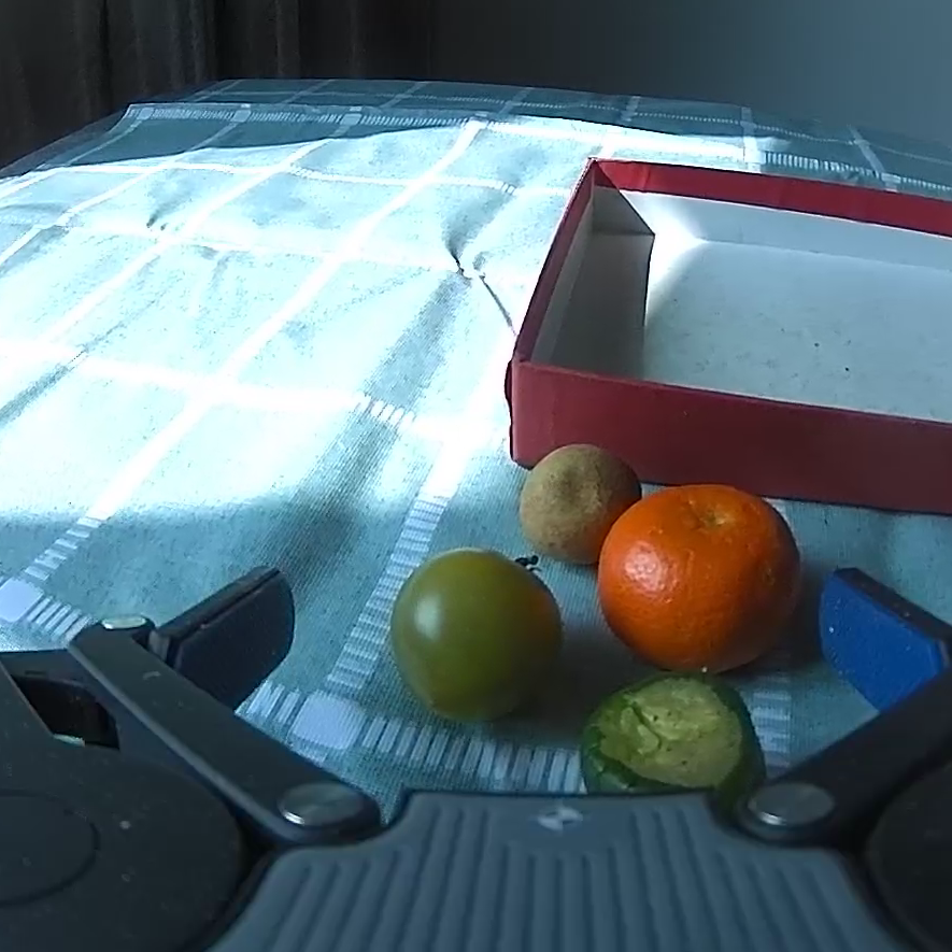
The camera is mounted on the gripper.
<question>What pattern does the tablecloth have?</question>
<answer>White checked lines</answer>
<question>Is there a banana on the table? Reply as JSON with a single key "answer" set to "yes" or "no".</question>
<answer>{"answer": "no"}</answer>
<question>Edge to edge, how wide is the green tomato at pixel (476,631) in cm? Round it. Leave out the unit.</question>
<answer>3</answer>
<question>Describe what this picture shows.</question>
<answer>A gripper faces an orange citrus fruit, a green tomato, a small brownish round fruit and a cut green piece of produce on a cloth-covered table, next to an open red box.</answer>
